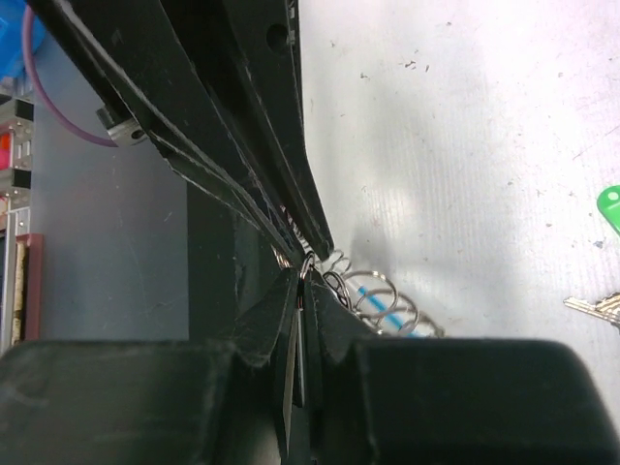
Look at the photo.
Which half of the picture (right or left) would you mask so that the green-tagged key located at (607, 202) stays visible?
Left
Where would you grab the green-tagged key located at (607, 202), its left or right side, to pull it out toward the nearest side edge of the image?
Right
